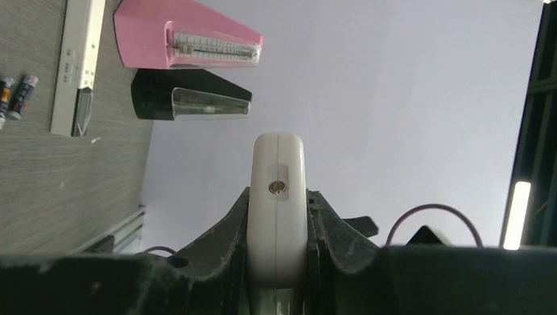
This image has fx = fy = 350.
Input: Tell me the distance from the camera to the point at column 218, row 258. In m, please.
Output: 0.077 meters
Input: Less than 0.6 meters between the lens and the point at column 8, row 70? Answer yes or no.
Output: yes
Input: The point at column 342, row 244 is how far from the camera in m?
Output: 0.086 meters
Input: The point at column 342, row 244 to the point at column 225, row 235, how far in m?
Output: 0.031 meters
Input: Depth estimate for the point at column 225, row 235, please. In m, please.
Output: 0.094 meters
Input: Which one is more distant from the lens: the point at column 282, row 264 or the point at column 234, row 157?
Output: the point at column 234, row 157
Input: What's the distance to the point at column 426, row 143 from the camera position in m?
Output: 0.875 meters
